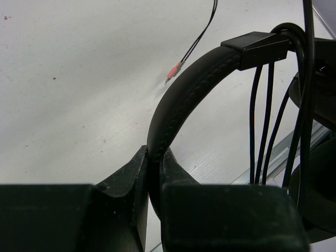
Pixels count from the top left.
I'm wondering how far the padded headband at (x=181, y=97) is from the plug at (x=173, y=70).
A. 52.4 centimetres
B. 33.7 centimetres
B
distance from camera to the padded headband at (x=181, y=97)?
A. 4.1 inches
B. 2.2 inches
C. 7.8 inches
A
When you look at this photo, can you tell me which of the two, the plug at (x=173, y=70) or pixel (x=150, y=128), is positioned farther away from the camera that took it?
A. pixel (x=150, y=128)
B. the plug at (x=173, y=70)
B
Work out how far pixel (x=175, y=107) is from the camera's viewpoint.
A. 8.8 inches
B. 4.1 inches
B
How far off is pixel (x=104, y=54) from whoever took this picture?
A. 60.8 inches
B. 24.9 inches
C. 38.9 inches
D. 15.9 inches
D
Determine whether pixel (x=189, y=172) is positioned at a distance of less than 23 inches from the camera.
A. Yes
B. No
A
